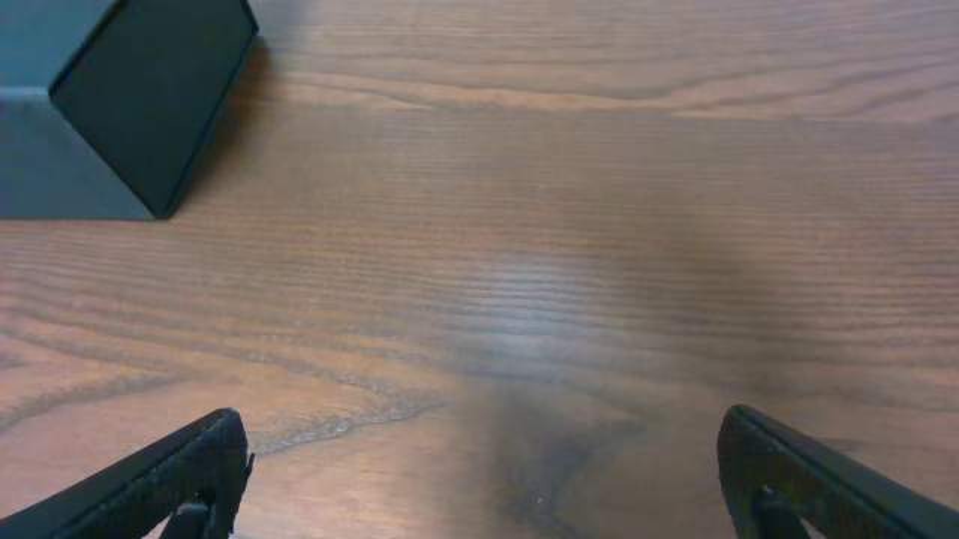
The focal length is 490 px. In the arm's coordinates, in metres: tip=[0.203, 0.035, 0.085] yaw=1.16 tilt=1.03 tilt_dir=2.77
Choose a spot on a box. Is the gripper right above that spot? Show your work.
Box: at (122, 66)
Going straight down, the gripper lands at: (494, 515)
Error right in the picture ≈ -0.168 m
Error up in the picture ≈ 0.180 m
Picture right, in the arm's axes = (cos(yaw), sin(yaw)) = (cos(1.16), sin(1.16)) = (0.399, 0.917)
Picture up, in the arm's axes = (-sin(yaw), cos(yaw)) = (-0.917, 0.399)
Move = error right × picture right + error up × picture up = -0.168 × (0.399, 0.917) + 0.180 × (-0.917, 0.399) = (-0.232, -0.082) m
Target = tip + move = (0.203, 0.035) + (-0.232, -0.082) = (-0.029, -0.047) m
Length of the move = √((-0.232)² + (-0.082)²) = 0.246 m
Lined up (within 0.02 m)? 0.246 ≥ 0.02, so no
